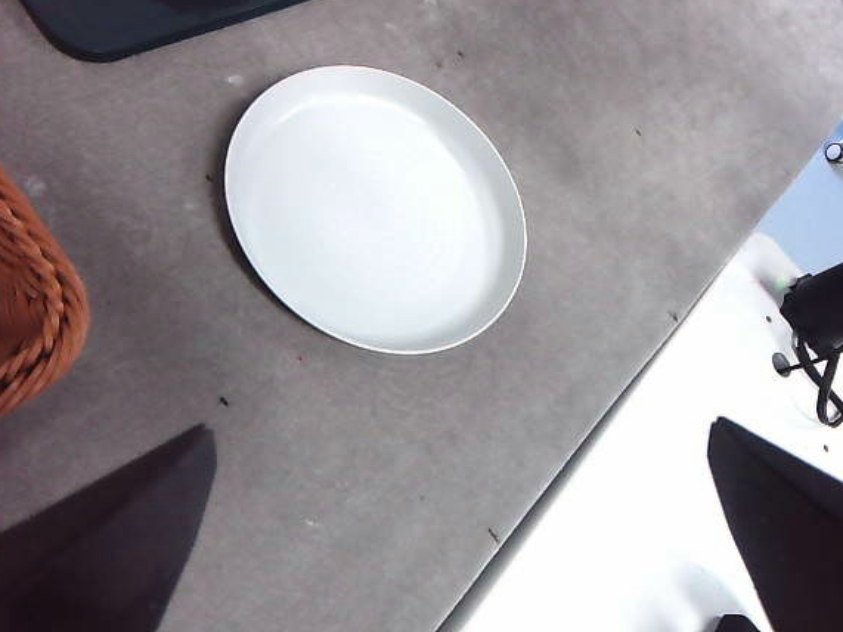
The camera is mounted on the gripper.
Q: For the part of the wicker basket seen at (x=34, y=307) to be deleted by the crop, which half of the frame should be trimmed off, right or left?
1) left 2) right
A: 1
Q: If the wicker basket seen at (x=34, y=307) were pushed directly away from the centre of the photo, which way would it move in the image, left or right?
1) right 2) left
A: 2
